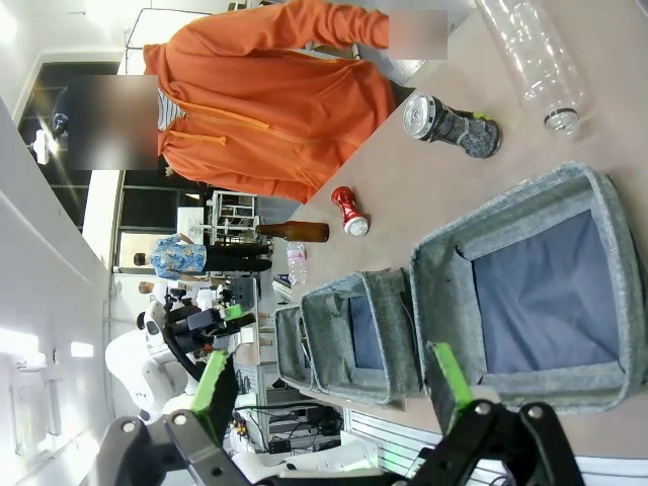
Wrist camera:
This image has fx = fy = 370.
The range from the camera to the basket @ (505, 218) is 39.2 cm.
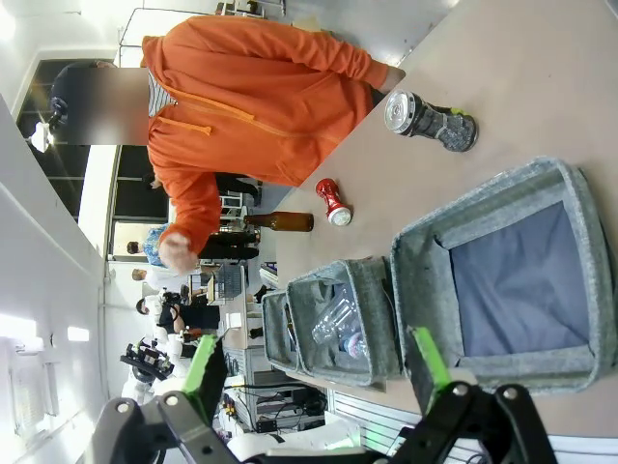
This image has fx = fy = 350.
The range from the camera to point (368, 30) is 224.5 cm.
